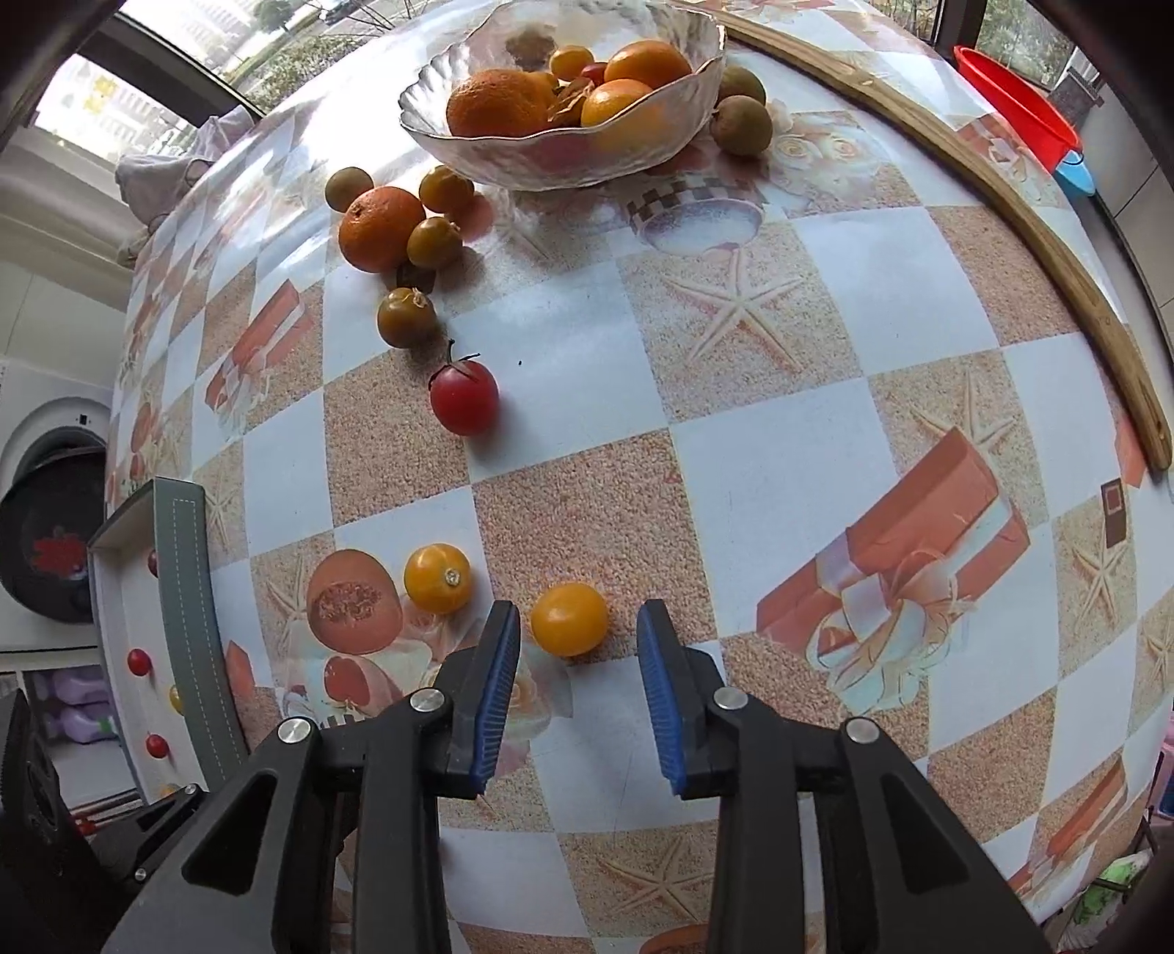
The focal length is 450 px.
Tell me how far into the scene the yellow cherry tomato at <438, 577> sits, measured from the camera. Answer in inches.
From the viewpoint of this photo, the yellow cherry tomato at <438, 577> is 5.0 in away.
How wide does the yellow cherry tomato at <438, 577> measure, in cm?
The yellow cherry tomato at <438, 577> is roughly 2.1 cm across.
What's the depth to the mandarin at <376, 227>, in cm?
The range from the camera to the mandarin at <376, 227> is 13.8 cm.
